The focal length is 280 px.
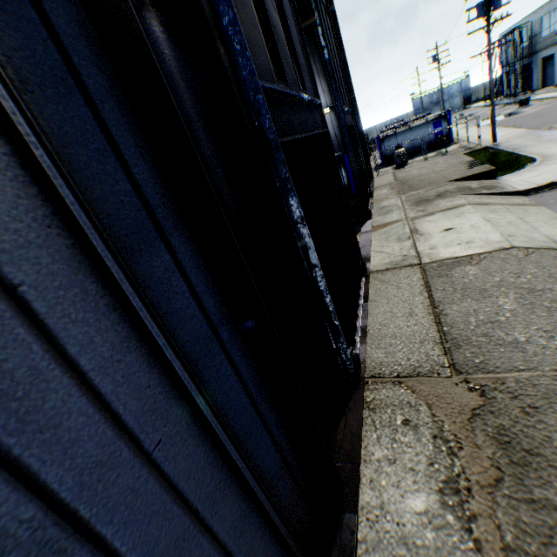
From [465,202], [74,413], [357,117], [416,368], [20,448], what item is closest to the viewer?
[20,448]

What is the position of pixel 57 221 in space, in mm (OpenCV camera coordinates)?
(-1069, -276, 1350)

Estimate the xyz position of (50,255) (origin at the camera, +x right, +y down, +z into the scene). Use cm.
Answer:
(-106, -11, 129)

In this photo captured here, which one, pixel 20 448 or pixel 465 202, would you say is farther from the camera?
pixel 465 202

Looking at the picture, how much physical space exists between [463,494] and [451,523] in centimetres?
36

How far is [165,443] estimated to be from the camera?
166 centimetres

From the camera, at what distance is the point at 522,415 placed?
3.80 metres

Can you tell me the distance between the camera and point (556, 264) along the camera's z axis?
6.43m

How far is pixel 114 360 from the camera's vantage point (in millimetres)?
1474

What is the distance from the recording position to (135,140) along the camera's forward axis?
1.86 metres

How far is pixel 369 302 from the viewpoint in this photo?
7477mm

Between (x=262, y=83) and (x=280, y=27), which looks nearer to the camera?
(x=262, y=83)

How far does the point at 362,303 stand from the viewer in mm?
7367

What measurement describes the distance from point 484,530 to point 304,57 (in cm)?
899

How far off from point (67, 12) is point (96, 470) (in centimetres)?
246

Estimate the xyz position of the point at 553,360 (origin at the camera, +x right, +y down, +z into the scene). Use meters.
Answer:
(4.26, 1.27, 4.32)

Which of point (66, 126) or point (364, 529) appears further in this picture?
point (364, 529)

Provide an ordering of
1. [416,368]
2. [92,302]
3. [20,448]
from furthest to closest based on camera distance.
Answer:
[416,368]
[92,302]
[20,448]

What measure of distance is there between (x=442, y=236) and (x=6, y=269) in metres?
10.7

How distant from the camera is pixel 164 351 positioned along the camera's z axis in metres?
1.77

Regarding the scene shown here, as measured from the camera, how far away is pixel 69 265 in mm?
1359

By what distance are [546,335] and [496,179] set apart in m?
12.5

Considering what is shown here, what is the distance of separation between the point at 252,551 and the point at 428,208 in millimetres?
13202
